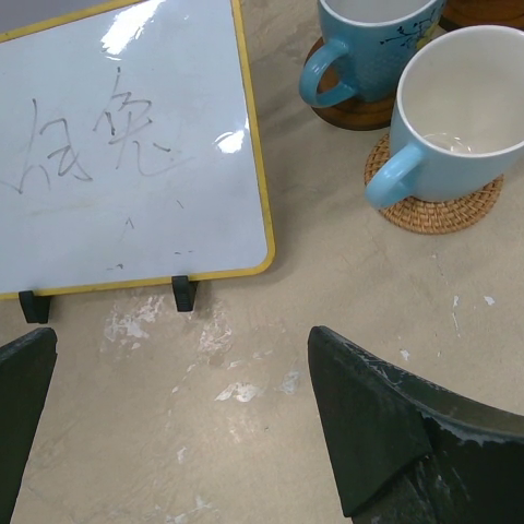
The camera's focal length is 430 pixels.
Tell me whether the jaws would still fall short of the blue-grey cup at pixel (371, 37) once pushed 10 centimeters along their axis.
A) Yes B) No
A) Yes
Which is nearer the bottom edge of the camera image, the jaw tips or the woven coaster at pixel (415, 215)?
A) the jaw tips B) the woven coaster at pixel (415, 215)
A) the jaw tips
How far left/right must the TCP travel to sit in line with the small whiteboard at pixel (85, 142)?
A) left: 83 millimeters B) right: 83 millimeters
A) left: 83 millimeters
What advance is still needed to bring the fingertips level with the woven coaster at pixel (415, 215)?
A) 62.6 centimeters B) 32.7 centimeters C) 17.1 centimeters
C) 17.1 centimeters
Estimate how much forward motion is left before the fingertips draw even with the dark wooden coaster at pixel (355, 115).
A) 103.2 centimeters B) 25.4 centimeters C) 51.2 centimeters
B) 25.4 centimeters
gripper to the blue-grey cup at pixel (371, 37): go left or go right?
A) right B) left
A) right
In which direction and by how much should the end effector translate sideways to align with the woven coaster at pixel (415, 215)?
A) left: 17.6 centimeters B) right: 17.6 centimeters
B) right: 17.6 centimeters
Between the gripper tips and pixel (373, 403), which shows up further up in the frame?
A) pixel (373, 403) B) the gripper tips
B) the gripper tips
